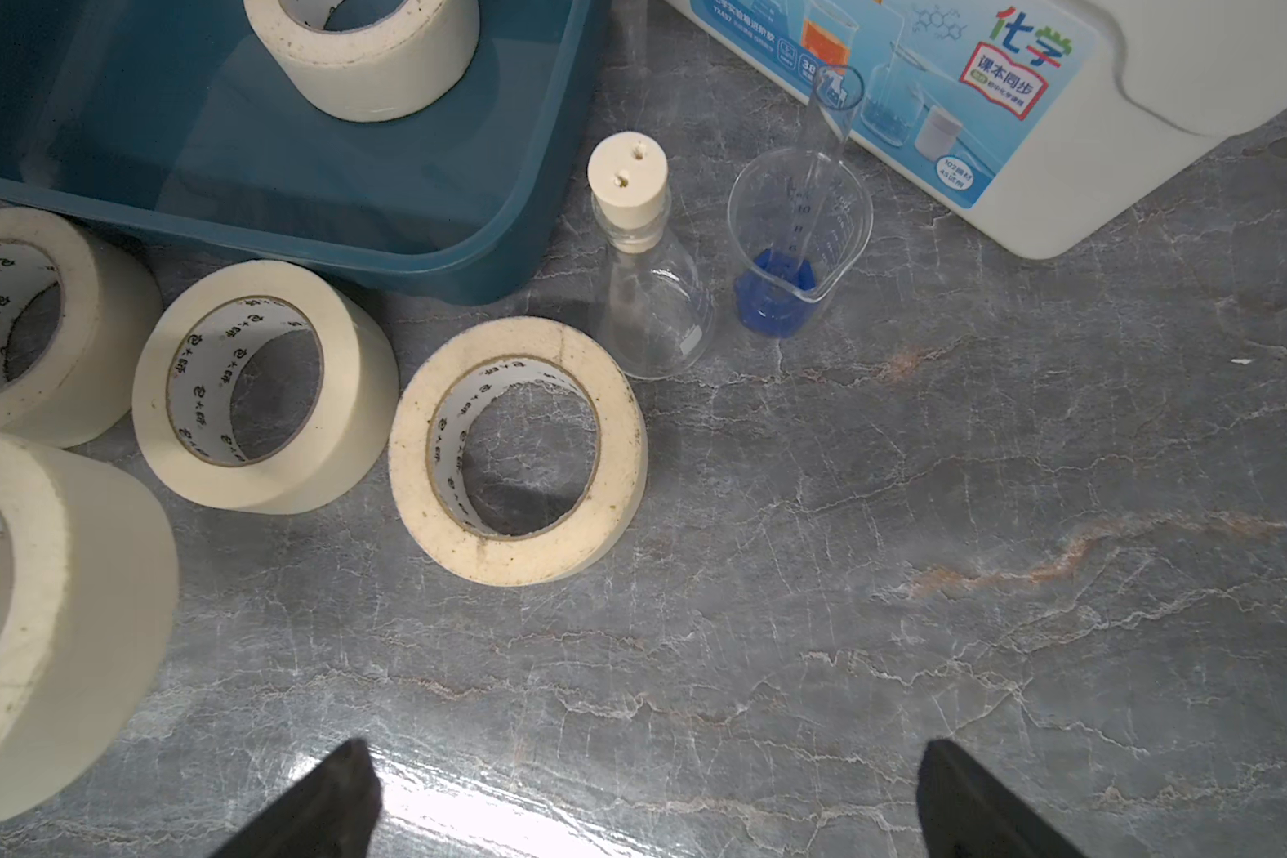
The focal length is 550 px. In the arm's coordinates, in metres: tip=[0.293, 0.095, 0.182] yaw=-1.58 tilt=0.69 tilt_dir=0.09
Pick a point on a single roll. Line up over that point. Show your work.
Single roll: at (371, 74)
Spot straight below the gripper: (674, 658)
Error right in the image ≈ -0.160 m
Error up in the image ≈ 0.277 m
Image right, in the arm's axes = (cos(yaw), sin(yaw)) = (cos(-1.58), sin(-1.58)) = (-0.009, -1.000)
Image up, in the arm's axes = (-sin(yaw), cos(yaw)) = (1.000, -0.009)
Move = error right · image right + error up · image up = -0.160 · (-0.009, -1.000) + 0.277 · (1.000, -0.009) = (0.278, 0.158) m
Target = tip + move = (0.293, 0.095) + (0.278, 0.158) = (0.571, 0.253) m
Length of the move = √(0.278² + 0.158²) = 0.320 m
Lined up to begin with (within 0.02 m)? 0.320 ≥ 0.02, so no
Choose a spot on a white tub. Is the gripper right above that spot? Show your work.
White tub: at (1204, 66)
Spot straight below the gripper: (674, 658)
Error right in the image ≈ 0.163 m
Error up in the image ≈ 0.175 m
Image right, in the arm's axes = (cos(yaw), sin(yaw)) = (cos(-1.58), sin(-1.58)) = (-0.009, -1.000)
Image up, in the arm's axes = (-sin(yaw), cos(yaw)) = (1.000, -0.009)
Move = error right · image right + error up · image up = 0.163 · (-0.009, -1.000) + 0.175 · (1.000, -0.009) = (0.174, -0.165) m
Target = tip + move = (0.293, 0.095) + (0.174, -0.165) = (0.467, -0.070) m
Length of the move = √(0.174² + (-0.165)²) = 0.240 m
Lined up (within 0.02 m)? 0.240 ≥ 0.02, so no
